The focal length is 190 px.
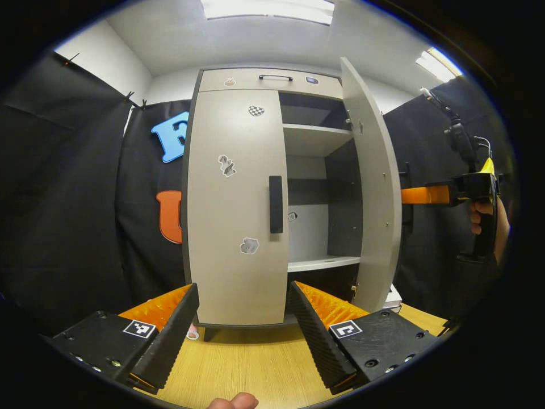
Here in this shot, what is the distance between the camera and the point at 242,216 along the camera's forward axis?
1.396 feet

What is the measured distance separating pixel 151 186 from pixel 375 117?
1.004 metres

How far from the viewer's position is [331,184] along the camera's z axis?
0.743 m

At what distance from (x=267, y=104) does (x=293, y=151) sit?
29.0 centimetres

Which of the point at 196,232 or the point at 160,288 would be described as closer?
the point at 196,232

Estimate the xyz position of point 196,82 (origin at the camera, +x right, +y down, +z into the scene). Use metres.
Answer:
(-0.233, -0.463, 0.429)

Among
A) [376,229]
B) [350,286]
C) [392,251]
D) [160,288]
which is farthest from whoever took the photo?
[160,288]

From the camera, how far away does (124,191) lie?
0.705m

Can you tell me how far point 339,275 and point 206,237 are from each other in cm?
50.6

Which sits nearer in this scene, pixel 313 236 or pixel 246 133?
pixel 246 133

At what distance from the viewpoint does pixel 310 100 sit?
52.5cm

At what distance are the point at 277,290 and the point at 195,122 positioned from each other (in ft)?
1.842

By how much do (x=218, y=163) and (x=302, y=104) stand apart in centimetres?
41.0

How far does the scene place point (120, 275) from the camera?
599 mm

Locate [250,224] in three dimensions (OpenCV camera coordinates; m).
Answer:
(-0.053, 0.055, 0.428)

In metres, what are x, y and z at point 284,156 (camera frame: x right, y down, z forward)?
(0.032, -0.138, 0.447)

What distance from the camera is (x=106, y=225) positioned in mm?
572

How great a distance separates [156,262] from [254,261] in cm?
67.7

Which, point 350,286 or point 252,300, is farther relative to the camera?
point 350,286

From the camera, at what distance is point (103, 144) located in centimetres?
54.1

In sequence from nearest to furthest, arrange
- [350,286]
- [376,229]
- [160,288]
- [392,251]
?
[392,251] < [376,229] < [350,286] < [160,288]

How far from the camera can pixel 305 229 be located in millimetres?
785

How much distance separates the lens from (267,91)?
0.459 m
